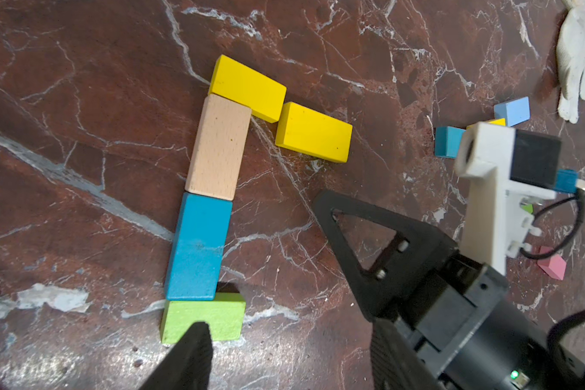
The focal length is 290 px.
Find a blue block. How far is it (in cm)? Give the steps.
Position in the image: (194, 271)
Edge pixels: (173, 245), (222, 254)
Size in the image = √((222 − 173)² + (254 − 245)²) = 50 px
Actual size ≈ 3.0 cm
Distance from the camera = focal length × actual size / size in the image = 290 × 3.0 / 50 = 17.4 cm
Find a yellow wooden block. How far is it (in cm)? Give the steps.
Position in the image: (237, 84)
Edge pixels: (213, 72), (281, 106)
Size in the image = √((281 − 213)² + (106 − 72)²) = 76 px
Actual size ≈ 5.0 cm
Distance from the camera = focal length × actual size / size in the image = 290 × 5.0 / 76 = 19.1 cm
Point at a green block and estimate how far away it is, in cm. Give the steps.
Position in the image: (219, 312)
Edge pixels: (161, 320), (243, 315)
Size in the image = √((243 − 161)² + (320 − 315)²) = 82 px
Actual size ≈ 5.1 cm
Distance from the camera = focal length × actual size / size in the image = 290 × 5.1 / 82 = 18.0 cm
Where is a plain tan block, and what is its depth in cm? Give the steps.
Position in the image: (225, 116)
Edge pixels: (208, 196), (229, 100)
Size in the image = √((229 − 208)² + (196 − 100)²) = 98 px
Actual size ≈ 5.9 cm
Distance from the camera = focal length × actual size / size in the image = 290 × 5.9 / 98 = 17.5 cm
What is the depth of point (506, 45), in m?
0.387
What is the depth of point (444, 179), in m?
0.326
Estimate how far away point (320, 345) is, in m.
0.246
